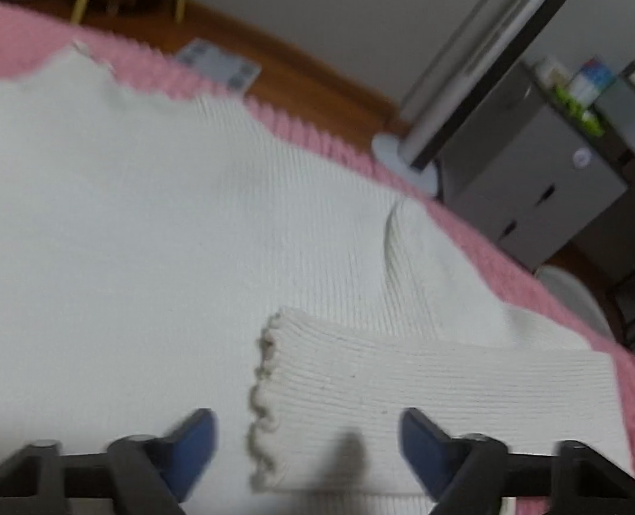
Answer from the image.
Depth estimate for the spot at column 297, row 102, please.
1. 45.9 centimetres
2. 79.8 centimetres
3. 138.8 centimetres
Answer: 3
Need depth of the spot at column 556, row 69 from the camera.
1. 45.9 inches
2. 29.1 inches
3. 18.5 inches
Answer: 1
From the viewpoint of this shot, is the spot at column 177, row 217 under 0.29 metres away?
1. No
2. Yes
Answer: 2
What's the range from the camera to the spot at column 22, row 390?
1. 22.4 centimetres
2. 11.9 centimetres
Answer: 2
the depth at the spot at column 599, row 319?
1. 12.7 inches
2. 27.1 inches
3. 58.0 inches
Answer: 3
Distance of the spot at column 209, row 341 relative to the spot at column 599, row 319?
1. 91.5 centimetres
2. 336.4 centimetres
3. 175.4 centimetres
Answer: 3
